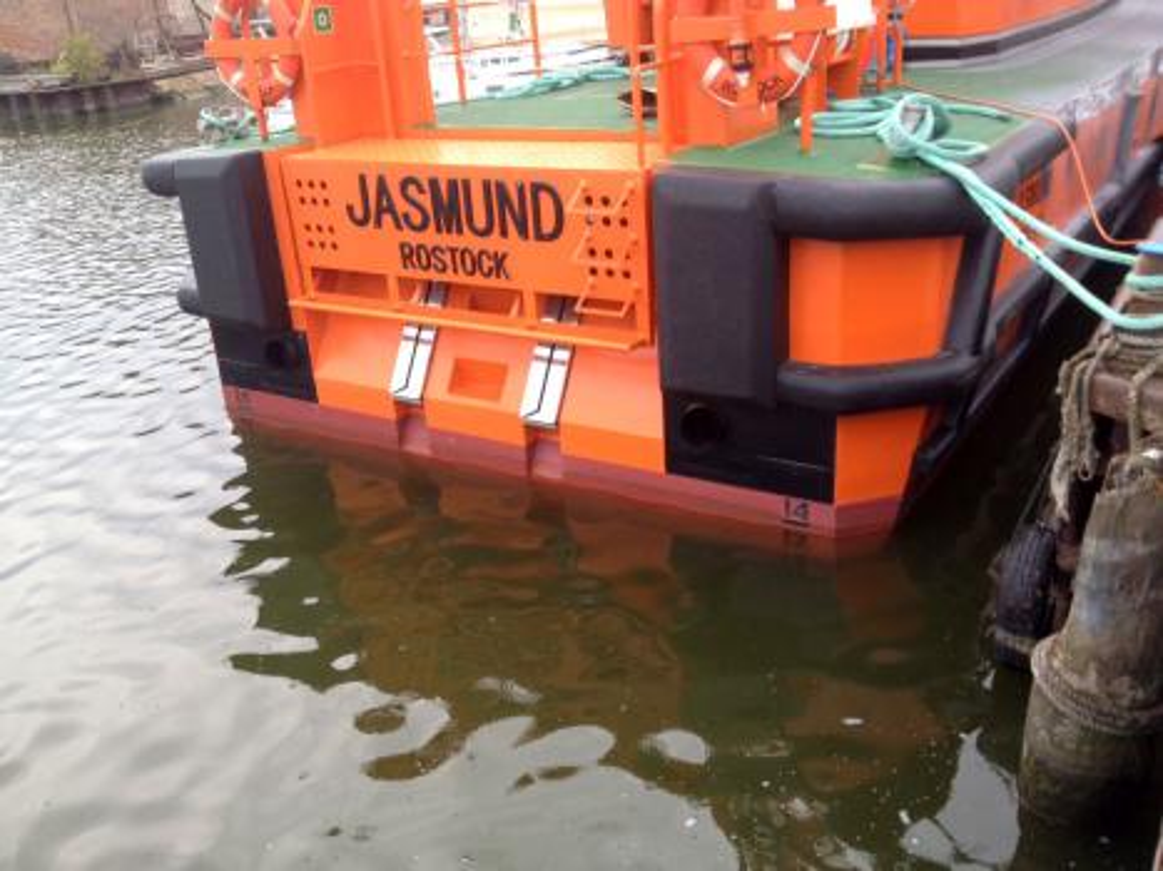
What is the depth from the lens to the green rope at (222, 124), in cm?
584.0
